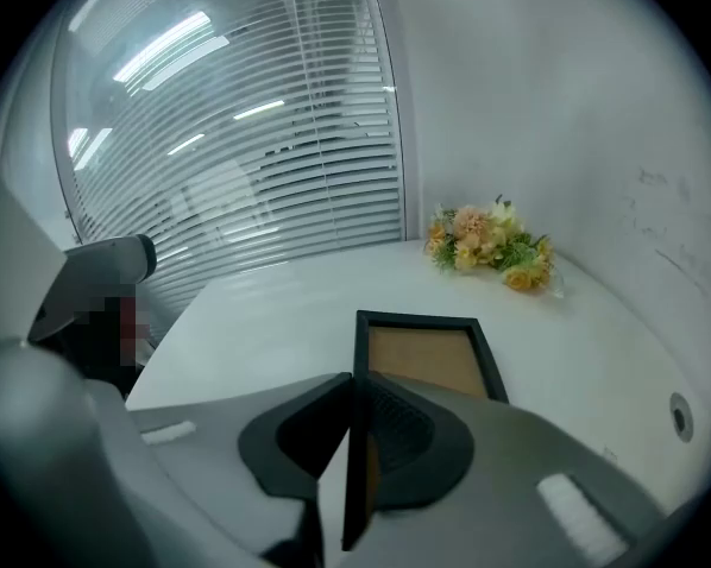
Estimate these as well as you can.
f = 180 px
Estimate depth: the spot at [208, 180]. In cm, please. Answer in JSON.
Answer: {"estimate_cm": 29.4}
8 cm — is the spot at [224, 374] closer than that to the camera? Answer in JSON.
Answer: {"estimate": false}
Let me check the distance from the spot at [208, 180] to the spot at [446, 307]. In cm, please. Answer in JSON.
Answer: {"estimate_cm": 51.3}
